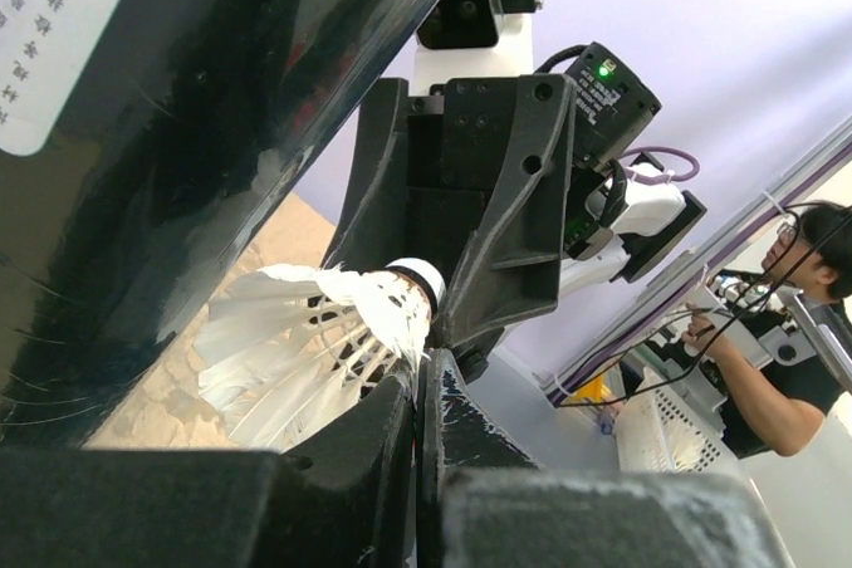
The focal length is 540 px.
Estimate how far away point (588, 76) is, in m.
0.295
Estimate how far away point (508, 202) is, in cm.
20.3
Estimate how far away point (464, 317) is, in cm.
18.9
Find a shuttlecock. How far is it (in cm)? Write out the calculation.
Position in the image: (311, 328)
Opposite edges: (205, 400), (427, 262)
Size in pixels = √((427 − 205)² + (400 − 262)²) = 261 px
Real size ≈ 8.2 cm
Depth = focal length × real size / size in pixels = 540 × 8.2 / 261 = 17.0 cm
